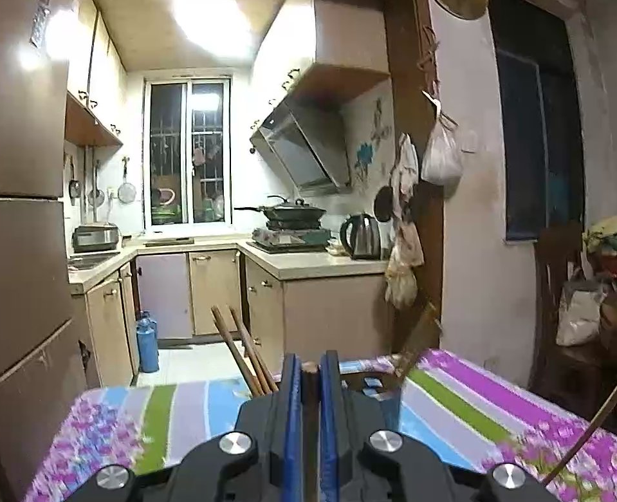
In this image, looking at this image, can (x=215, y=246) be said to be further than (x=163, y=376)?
Yes

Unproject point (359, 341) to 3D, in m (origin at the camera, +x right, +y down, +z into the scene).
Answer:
(0.232, 0.405, 1.742)

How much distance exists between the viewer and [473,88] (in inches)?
58.02

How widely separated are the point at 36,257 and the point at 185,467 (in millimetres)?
966

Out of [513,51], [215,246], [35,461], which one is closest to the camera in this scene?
[35,461]

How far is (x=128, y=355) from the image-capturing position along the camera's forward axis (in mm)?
2068

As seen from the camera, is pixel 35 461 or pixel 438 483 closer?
pixel 438 483

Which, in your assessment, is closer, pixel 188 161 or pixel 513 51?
pixel 513 51

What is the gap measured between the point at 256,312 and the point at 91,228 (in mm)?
1484

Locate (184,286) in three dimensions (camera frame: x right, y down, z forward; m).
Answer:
(-0.928, 0.258, 2.872)

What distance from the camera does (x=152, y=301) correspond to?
2812 millimetres

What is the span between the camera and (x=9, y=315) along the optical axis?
0.643 meters

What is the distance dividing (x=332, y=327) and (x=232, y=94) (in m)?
2.520

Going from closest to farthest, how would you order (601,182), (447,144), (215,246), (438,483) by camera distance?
(438,483)
(447,144)
(601,182)
(215,246)

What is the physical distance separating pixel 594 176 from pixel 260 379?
236.7 cm

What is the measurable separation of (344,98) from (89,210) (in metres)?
2.229

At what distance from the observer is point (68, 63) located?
0.930 metres

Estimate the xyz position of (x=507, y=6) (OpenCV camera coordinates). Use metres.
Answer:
(1.058, -1.325, 1.624)

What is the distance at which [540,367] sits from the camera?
1.658 m

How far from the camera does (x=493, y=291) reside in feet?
5.215

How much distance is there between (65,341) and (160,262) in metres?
1.956

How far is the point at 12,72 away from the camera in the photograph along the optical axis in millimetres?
611

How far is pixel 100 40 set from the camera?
194.2cm
